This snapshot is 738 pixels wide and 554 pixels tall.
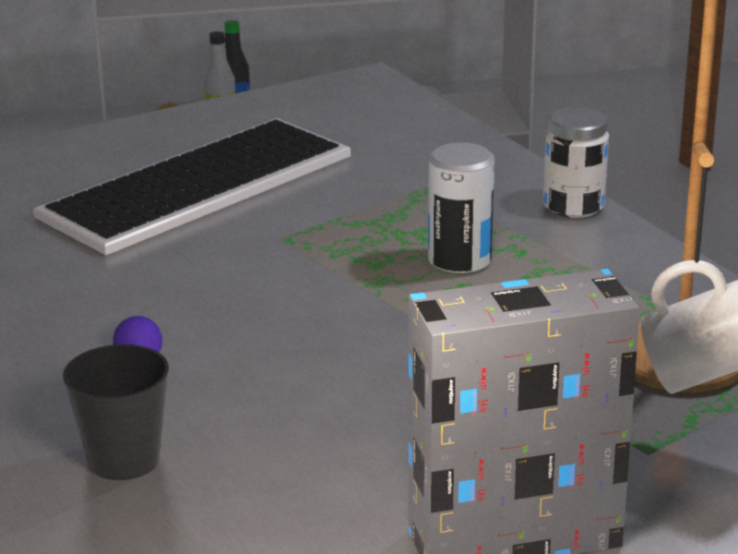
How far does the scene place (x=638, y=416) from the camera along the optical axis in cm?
149.4

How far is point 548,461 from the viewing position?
127.1 cm

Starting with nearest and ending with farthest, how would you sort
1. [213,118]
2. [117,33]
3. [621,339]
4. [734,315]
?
[621,339]
[734,315]
[213,118]
[117,33]

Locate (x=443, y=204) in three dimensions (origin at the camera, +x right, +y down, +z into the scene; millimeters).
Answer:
(75, -73, 1699)

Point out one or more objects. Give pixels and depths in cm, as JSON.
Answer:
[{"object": "keyboard", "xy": [189, 186], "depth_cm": 189.5}, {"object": "can", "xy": [460, 208], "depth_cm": 169.4}]

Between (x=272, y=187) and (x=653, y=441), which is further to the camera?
(x=272, y=187)

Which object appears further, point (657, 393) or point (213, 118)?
point (213, 118)

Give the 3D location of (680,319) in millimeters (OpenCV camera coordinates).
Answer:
(256, 35, 1390)

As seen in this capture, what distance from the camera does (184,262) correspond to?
1765 mm

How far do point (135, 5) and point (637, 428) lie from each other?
199.4 centimetres

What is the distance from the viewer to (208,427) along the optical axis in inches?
58.53

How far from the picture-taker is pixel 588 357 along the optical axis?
1237mm

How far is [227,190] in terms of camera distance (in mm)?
1886

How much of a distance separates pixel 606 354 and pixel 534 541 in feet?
0.548

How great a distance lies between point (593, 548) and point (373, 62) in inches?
126.78

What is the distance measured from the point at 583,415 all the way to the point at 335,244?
0.589 metres

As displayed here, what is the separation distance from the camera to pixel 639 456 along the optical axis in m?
1.440

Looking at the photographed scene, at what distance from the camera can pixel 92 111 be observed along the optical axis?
435.3 centimetres
